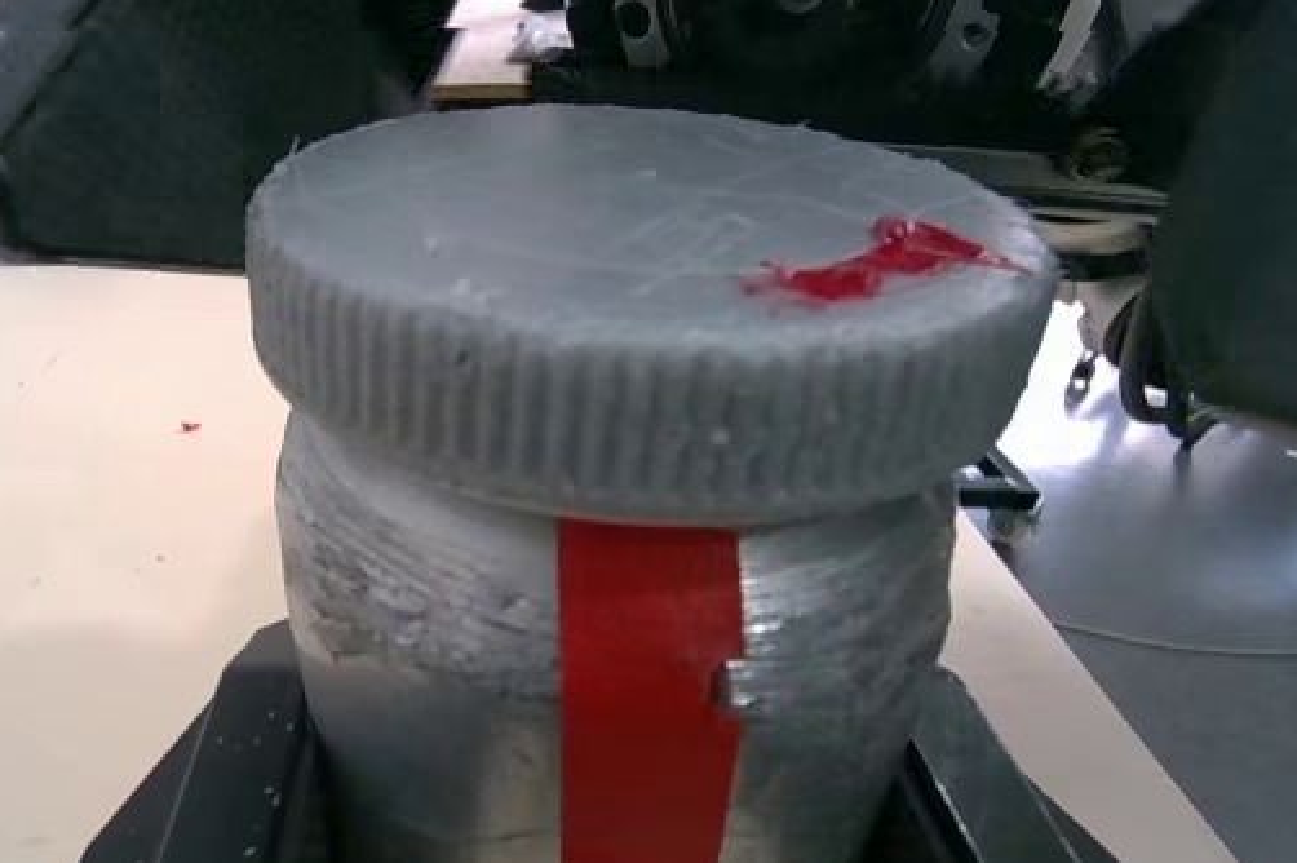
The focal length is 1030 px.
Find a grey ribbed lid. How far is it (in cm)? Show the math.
Pixel: (621, 244)
Opposite edges: (252, 289), (1036, 341)
Apparent size = √((1036 − 252)² + (341 − 289)²) = 786 px
Actual size ≈ 4.4 cm
Distance from the camera = focal length × actual size / apparent size = 1030 × 4.4 / 786 = 5.8 cm
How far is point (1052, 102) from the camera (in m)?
0.09
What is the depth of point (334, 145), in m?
0.07
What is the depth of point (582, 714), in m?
0.06
